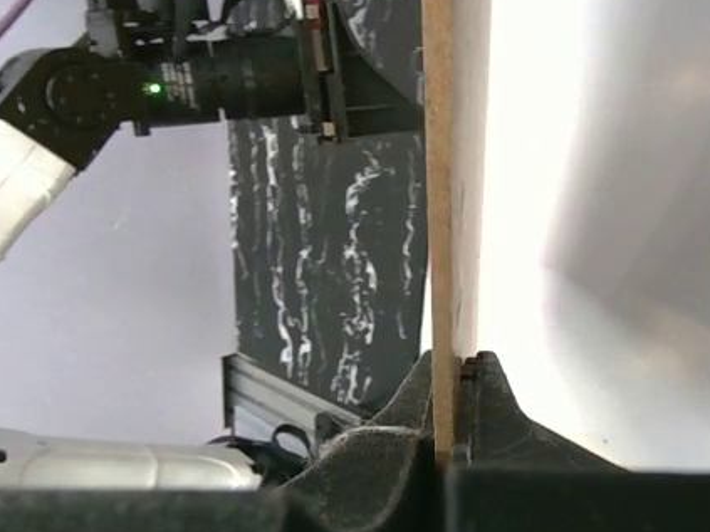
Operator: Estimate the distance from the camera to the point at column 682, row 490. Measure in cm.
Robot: about 3.2 centimetres
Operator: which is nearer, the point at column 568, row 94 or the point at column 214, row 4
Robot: the point at column 568, row 94
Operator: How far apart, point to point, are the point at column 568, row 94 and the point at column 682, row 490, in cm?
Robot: about 47.7 centimetres
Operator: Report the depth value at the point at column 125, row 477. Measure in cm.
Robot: about 53.9 centimetres
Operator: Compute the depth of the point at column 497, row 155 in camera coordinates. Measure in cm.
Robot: about 53.3 centimetres
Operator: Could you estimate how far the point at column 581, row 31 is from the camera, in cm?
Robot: about 46.0 centimetres
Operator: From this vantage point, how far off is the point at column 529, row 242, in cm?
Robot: about 51.5 centimetres
